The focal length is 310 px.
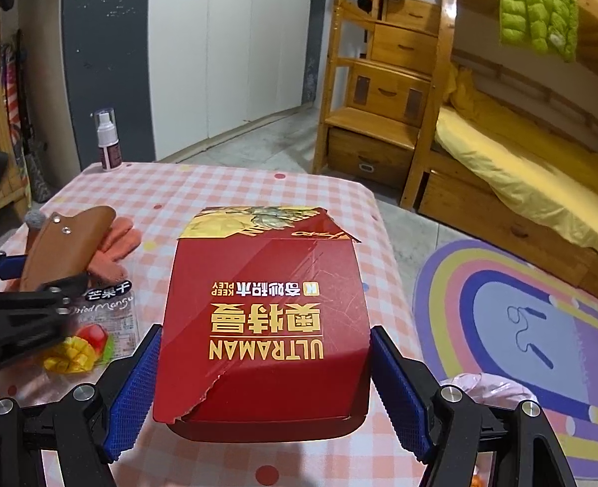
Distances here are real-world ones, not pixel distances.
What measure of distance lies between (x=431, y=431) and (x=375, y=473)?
0.381 ft

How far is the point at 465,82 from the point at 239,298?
7.100ft

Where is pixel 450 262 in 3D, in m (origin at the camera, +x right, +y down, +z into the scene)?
(0.554, 0.067, 1.029)

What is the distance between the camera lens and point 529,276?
1.02m

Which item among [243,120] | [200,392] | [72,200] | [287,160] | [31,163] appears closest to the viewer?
[200,392]

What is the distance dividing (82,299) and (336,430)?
0.21 m

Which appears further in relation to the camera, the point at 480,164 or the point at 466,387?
the point at 480,164

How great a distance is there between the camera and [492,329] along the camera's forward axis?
79.2cm

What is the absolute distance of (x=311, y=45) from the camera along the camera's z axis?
2147 mm

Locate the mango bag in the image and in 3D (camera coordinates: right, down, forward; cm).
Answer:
(104,332), at (-13.6, 6.3, 18.0)

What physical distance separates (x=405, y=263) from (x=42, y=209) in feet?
3.25

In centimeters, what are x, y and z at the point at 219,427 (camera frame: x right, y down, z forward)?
(-2.6, 6.4, 9.1)

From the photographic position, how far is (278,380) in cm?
9.9

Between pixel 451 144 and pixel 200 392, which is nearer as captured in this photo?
pixel 200 392

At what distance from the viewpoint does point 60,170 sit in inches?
39.08

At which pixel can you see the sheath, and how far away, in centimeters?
[64, 242], 19.4 centimeters

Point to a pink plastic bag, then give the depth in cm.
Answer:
(493, 387), 34.4 cm

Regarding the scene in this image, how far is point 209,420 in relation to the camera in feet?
0.29

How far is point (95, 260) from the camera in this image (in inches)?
8.20

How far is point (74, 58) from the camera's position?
691 millimetres

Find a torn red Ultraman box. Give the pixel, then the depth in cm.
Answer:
(264,327), 11.0 cm
